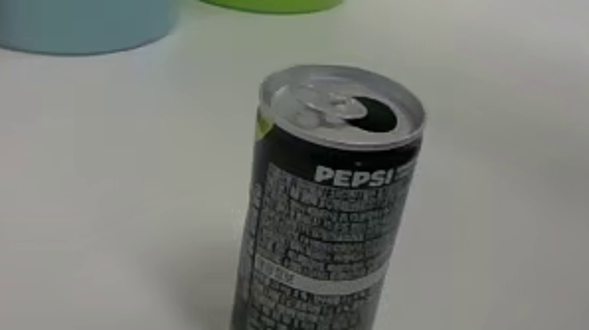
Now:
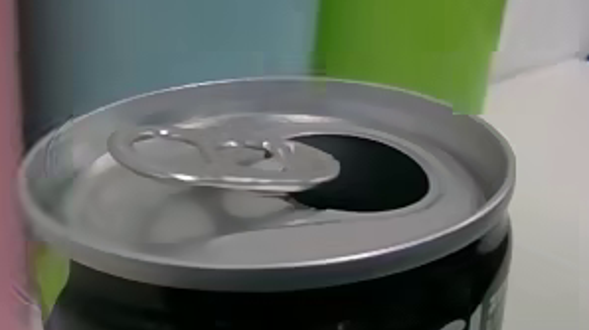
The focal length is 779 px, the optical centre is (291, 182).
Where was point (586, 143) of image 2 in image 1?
out of view
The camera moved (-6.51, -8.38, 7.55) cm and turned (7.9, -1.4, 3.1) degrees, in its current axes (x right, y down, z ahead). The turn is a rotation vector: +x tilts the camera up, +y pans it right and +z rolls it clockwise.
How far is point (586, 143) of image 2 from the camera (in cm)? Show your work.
Same point in image 1: out of view, so can't triangulate
Depth ~ 69.9 cm
